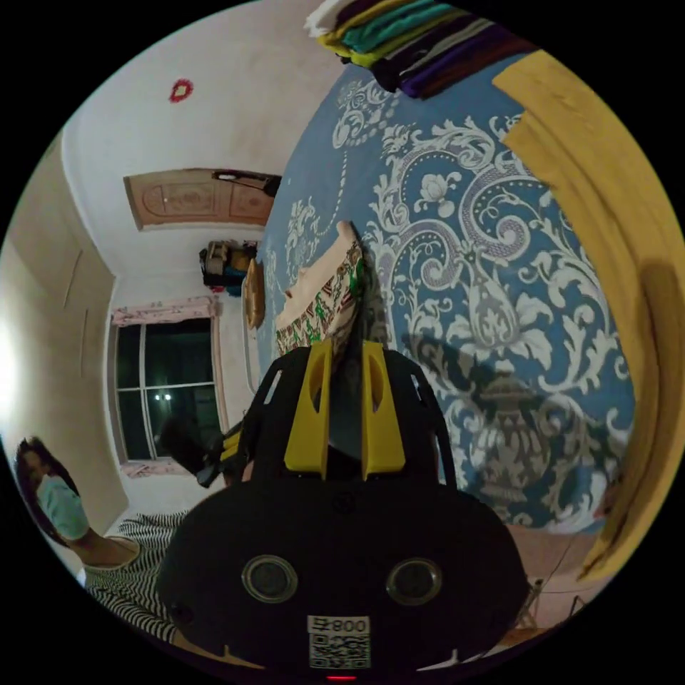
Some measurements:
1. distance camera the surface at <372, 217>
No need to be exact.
13 in
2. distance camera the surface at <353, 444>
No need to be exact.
17 in
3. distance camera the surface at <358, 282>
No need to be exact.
14 in
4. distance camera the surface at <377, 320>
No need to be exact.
13 in
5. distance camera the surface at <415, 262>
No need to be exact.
10 in
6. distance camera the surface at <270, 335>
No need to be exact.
49 in
